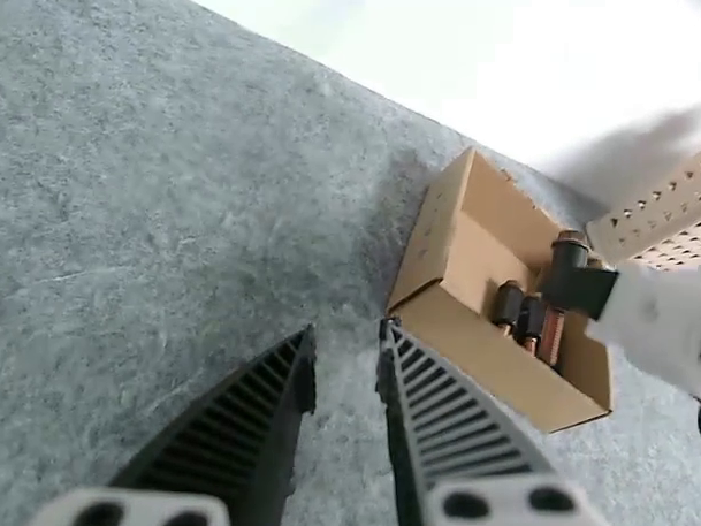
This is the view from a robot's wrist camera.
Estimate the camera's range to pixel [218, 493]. The camera is 8 centimeters from pixel [218, 493].
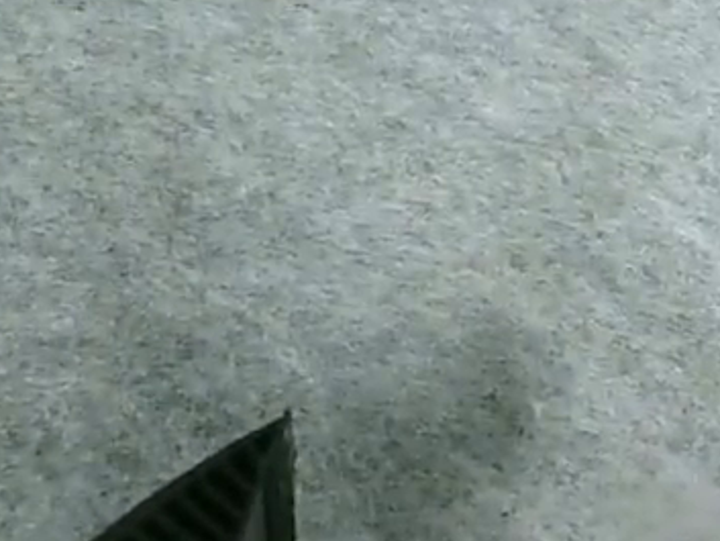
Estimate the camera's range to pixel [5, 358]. The camera is 18 centimeters from pixel [5, 358].
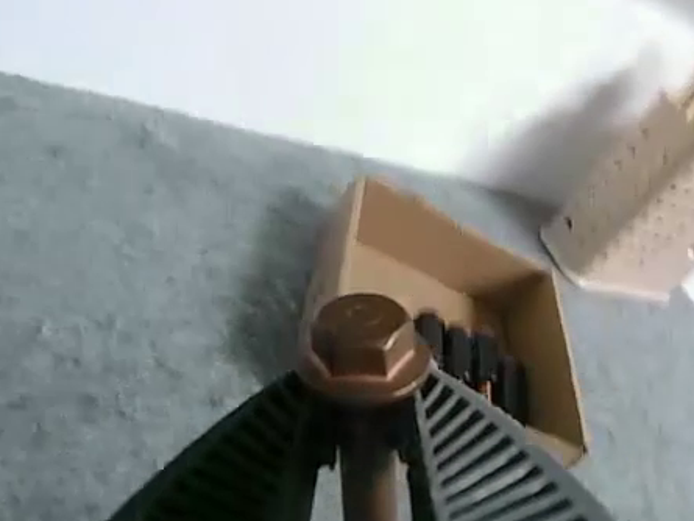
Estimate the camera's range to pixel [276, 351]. The camera is 37 centimeters from pixel [276, 351].
